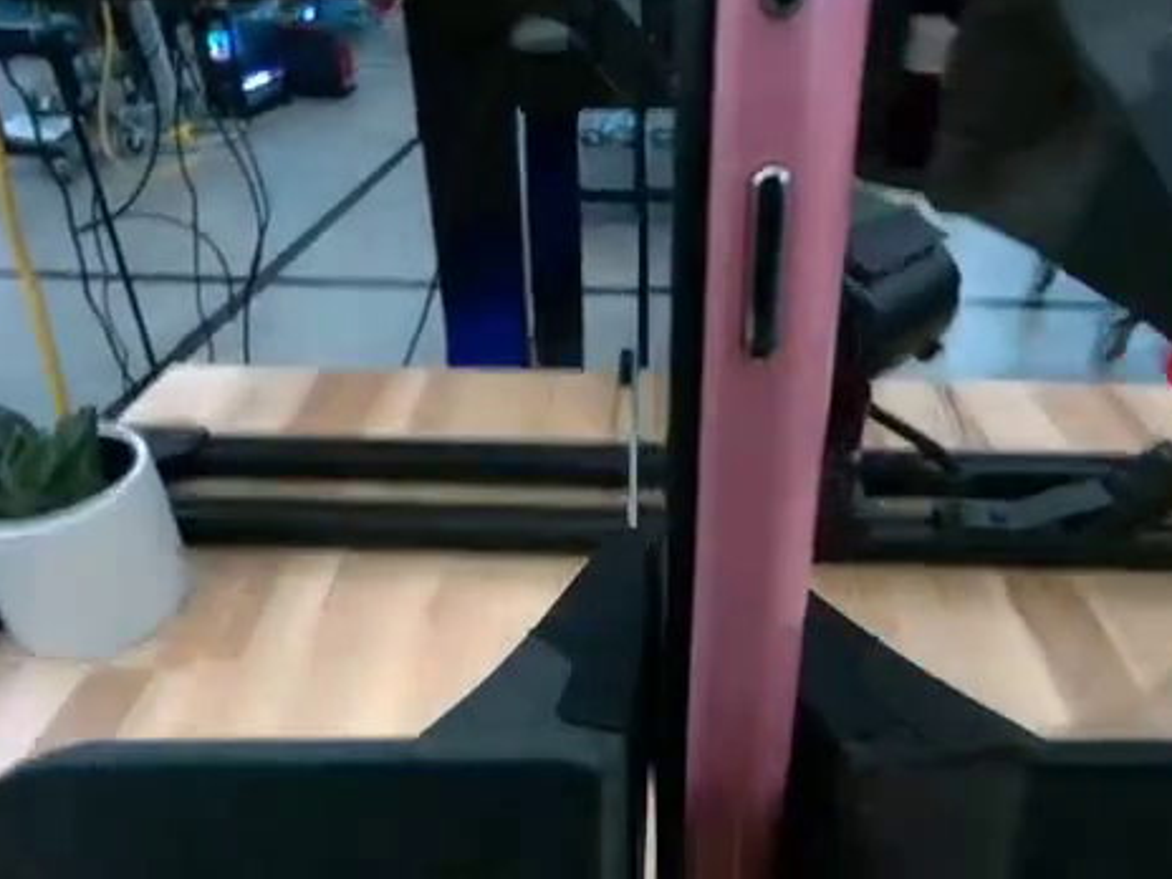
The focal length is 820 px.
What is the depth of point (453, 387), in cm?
53.2
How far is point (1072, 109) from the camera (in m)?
0.128
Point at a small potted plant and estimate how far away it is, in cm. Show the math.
Position in the image: (59, 516)
Edge pixels: (9, 411), (127, 646)
Size in pixels = √((127 − 9)² + (646 − 411)²) = 263 px
Real size ≈ 11.0 cm
Depth = focal length × real size / size in pixels = 820 × 11.0 / 263 = 34.3 cm
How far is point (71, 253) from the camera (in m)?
2.634
